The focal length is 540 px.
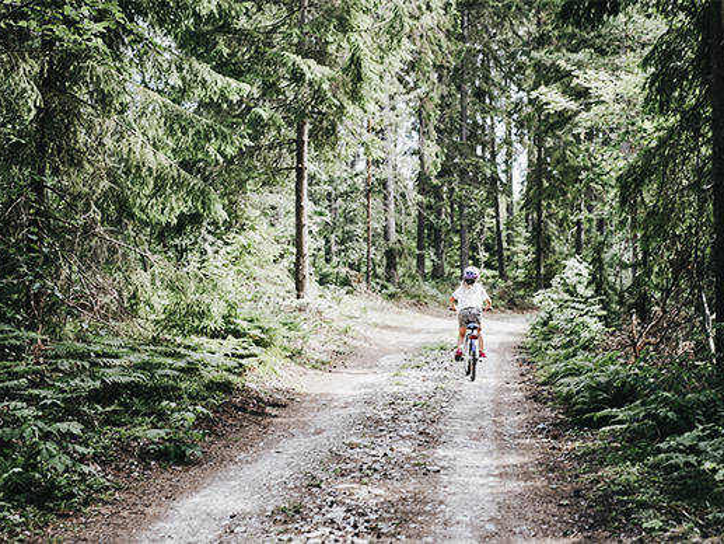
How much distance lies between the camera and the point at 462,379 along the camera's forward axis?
1148 cm

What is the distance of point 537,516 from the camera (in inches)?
198

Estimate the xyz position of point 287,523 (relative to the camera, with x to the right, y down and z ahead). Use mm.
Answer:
(-689, 2368, 5165)

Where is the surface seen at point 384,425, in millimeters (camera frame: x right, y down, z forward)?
(356, 2349, 8293)

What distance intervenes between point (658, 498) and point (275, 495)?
150 inches

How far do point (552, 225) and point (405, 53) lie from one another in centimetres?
1950

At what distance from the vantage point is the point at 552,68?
20.1 meters

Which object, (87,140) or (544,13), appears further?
(544,13)

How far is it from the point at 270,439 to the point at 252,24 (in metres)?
11.8

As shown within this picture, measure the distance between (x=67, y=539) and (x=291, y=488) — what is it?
82.9 inches

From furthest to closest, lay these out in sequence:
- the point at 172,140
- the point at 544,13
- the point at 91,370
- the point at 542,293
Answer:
the point at 544,13 → the point at 542,293 → the point at 172,140 → the point at 91,370

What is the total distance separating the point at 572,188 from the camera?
75.8ft

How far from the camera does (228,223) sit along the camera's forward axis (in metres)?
14.8

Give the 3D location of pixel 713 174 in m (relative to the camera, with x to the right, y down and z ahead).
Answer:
(4.42, -1.22, 6.51)

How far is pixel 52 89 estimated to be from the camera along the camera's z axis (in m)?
8.28

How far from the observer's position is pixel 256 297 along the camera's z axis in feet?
48.4

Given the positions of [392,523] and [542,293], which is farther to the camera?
[542,293]

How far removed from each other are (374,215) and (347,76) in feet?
41.7

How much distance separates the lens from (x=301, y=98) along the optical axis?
14.3 m

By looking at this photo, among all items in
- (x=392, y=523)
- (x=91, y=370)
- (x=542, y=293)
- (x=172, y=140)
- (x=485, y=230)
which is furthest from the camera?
(x=485, y=230)

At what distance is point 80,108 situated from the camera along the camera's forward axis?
8533 mm

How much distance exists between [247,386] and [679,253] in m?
7.70
